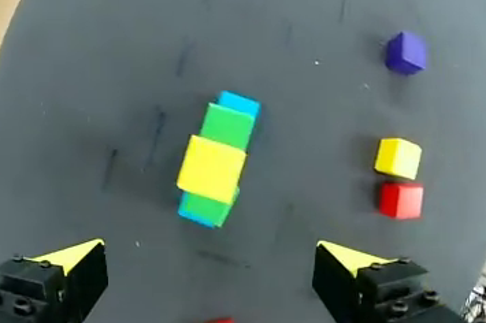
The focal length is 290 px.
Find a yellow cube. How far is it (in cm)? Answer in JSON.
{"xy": [212, 167], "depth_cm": 15.9}
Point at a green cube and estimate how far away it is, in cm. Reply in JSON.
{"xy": [225, 126], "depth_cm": 18.9}
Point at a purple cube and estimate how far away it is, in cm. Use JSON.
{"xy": [407, 48], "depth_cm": 21.3}
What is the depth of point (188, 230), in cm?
24.7
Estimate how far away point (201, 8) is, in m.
0.251
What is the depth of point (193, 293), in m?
0.245
